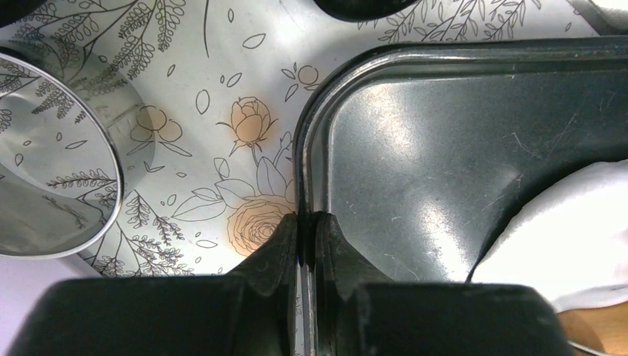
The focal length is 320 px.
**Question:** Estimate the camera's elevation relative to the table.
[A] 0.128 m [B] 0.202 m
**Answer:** A

